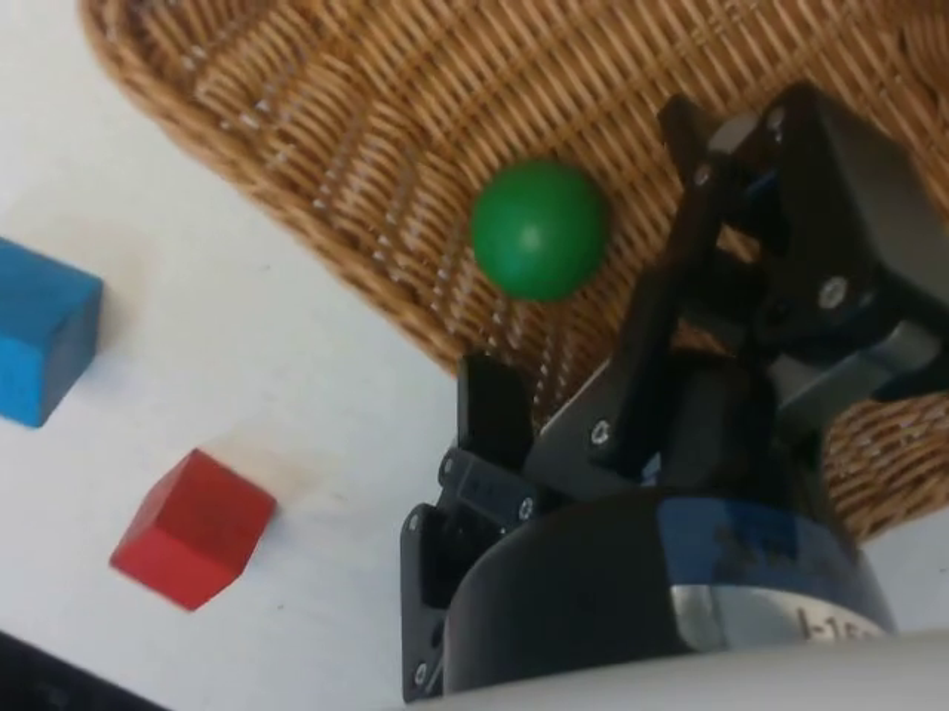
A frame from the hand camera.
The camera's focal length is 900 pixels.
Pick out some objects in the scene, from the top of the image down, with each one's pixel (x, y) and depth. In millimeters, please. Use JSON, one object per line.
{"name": "brown wicker basket", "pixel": [369, 129], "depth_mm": 284}
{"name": "green ball", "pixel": [540, 227], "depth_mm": 268}
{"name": "blue cube", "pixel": [49, 308], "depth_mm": 359}
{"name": "red cube", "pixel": [199, 528], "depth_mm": 419}

